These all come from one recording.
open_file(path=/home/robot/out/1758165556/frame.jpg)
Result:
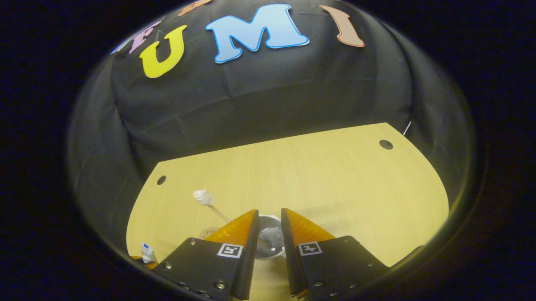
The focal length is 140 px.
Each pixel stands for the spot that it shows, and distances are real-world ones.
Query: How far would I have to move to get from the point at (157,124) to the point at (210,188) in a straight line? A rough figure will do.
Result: Just about 0.51 meters.
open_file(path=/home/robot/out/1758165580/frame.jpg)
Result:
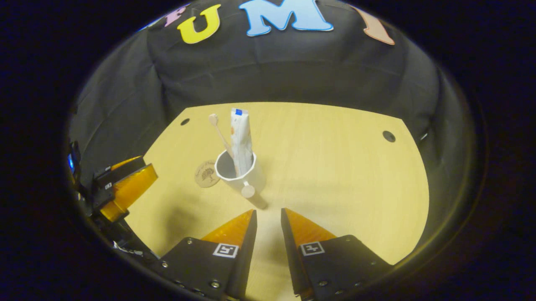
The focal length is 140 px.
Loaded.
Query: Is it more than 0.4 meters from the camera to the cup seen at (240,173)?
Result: Nope
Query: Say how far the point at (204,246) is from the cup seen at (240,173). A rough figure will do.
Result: Estimated: 0.17 meters.
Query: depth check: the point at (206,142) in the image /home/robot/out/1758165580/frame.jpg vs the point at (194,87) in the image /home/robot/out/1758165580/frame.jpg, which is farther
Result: I'd go with the point at (194,87) in the image /home/robot/out/1758165580/frame.jpg.
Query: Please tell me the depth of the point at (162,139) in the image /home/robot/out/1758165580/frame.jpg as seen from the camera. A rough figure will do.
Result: Close to 0.51 meters.
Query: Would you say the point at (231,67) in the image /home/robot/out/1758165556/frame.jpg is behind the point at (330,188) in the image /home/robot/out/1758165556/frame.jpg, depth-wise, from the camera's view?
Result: Yep
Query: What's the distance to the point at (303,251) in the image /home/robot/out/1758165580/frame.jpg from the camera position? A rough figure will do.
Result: That's 0.06 meters.
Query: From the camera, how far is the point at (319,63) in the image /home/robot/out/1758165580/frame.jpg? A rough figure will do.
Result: Around 0.39 meters.
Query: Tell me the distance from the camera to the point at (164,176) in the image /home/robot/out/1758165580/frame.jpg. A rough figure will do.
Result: I'd estimate 0.36 meters.
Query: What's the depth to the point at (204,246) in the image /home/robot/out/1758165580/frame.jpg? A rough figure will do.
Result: Estimated at 0.06 meters.
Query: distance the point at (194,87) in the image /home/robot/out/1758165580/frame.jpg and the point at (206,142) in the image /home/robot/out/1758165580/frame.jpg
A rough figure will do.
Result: Around 0.51 meters, point to point.
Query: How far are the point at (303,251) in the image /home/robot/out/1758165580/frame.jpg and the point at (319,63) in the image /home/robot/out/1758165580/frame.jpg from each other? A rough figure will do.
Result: Looks like 0.60 meters.
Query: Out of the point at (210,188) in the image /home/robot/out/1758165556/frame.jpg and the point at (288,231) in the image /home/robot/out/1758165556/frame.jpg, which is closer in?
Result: The point at (288,231) in the image /home/robot/out/1758165556/frame.jpg sits closer.
